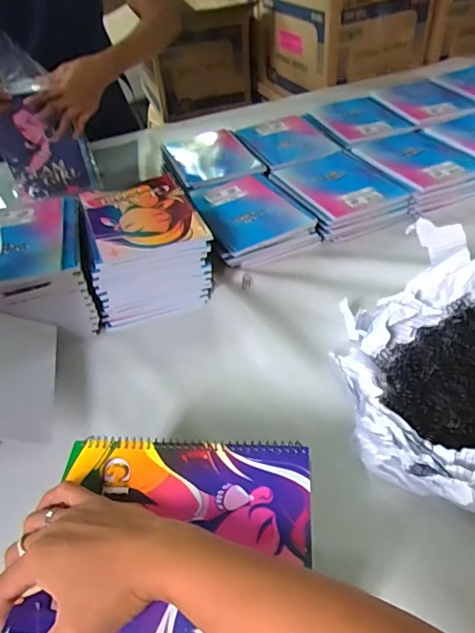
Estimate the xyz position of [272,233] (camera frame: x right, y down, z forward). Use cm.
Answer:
(5.4, -12.7, 74.5)

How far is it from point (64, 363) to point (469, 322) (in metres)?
0.48

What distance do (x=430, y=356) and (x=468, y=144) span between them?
1.953ft

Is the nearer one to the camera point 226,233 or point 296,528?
point 296,528

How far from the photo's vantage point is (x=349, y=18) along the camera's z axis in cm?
125.8

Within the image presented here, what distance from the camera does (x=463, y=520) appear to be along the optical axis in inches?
17.28

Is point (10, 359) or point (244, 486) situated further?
point (10, 359)

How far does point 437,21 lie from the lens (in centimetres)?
137.8

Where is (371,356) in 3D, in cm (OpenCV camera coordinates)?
(15.3, 4.6, 53.9)

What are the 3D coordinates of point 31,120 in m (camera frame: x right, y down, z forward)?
(-0.383, -0.363, 0.900)

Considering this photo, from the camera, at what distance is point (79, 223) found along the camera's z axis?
27.16 inches

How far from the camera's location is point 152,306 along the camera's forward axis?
685mm

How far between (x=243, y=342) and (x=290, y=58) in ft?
3.82

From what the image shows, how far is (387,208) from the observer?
2.619 ft

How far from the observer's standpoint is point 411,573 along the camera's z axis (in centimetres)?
40.8

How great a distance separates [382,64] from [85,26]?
830 millimetres

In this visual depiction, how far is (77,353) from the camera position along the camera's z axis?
62.4cm

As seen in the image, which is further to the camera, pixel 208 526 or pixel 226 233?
pixel 226 233

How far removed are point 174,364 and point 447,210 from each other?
555 mm

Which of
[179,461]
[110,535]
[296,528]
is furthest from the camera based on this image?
[179,461]

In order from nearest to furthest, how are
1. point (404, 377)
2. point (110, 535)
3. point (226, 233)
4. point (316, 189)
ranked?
1. point (110, 535)
2. point (404, 377)
3. point (226, 233)
4. point (316, 189)

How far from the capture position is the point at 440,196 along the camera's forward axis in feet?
2.71

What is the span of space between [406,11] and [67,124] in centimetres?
98.7
